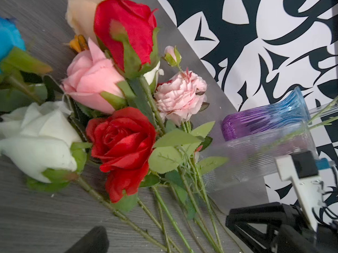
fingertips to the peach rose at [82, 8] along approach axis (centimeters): 13.6
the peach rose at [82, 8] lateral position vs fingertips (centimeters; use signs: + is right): -9.7
